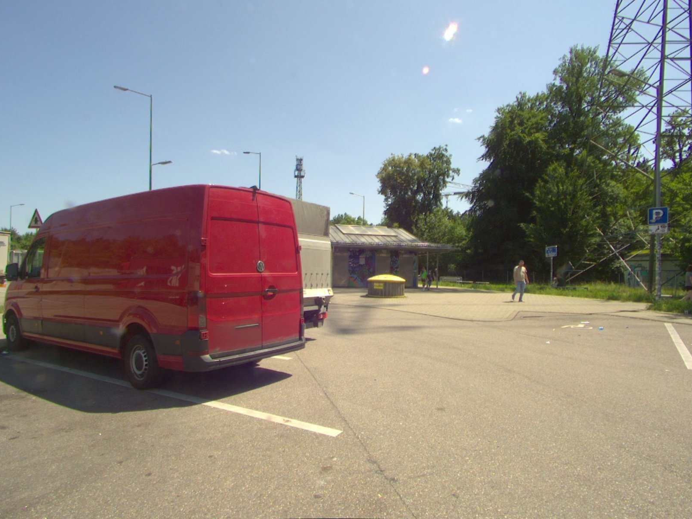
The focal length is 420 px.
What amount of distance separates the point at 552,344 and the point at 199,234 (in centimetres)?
738

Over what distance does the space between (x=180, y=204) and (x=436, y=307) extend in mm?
13555

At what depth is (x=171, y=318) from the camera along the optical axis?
4.98 metres

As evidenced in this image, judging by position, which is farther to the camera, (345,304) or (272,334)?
(345,304)

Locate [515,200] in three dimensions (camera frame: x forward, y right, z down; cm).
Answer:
(5161, 2020, -673)

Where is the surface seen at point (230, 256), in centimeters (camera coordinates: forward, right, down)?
(513, -141, -4)

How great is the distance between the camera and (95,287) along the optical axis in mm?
5992

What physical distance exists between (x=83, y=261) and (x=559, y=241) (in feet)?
105

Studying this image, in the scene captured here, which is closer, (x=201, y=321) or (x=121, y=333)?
(x=201, y=321)

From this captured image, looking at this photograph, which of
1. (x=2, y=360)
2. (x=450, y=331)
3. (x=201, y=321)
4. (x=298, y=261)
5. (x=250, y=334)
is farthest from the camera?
(x=450, y=331)

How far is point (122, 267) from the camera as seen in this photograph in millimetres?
5689

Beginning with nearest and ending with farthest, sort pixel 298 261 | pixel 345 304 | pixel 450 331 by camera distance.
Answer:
pixel 298 261 < pixel 450 331 < pixel 345 304

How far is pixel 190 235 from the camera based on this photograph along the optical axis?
493cm

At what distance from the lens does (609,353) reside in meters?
7.81

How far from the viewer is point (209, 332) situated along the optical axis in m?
4.83

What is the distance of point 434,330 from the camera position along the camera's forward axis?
35.8 ft

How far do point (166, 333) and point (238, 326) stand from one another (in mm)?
856

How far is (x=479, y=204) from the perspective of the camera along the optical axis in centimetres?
5593

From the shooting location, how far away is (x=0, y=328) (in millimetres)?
9775

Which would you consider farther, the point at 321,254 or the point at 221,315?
the point at 321,254

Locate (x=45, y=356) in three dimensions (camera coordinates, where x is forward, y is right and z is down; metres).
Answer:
(7.36, -5.36, 1.66)

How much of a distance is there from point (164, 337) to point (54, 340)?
3.15 m

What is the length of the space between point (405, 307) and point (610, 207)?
46774 mm
